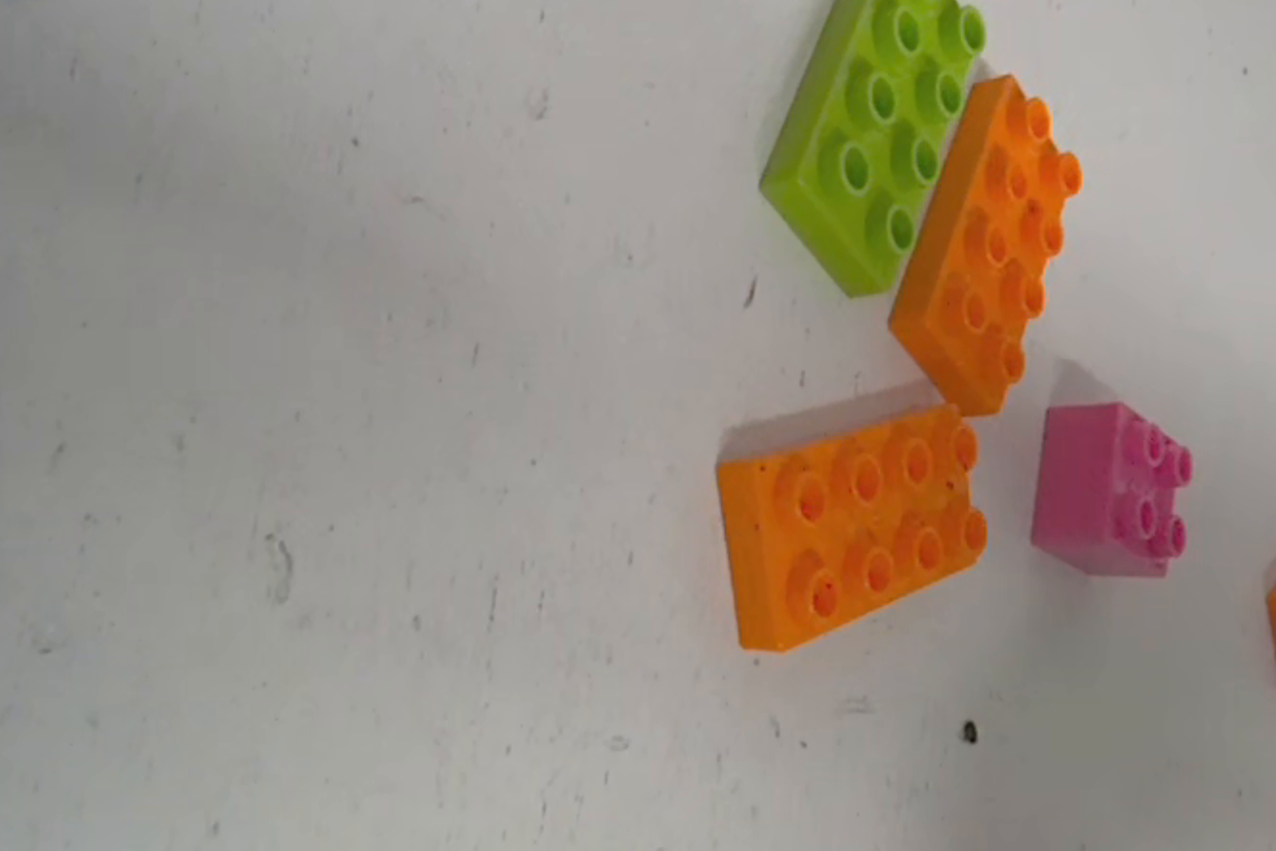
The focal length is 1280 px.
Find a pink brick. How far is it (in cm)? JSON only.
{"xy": [1115, 465], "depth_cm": 29.4}
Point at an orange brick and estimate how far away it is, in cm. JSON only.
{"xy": [986, 243], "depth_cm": 27.0}
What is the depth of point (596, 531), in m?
0.208
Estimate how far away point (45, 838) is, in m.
0.147
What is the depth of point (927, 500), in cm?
25.7
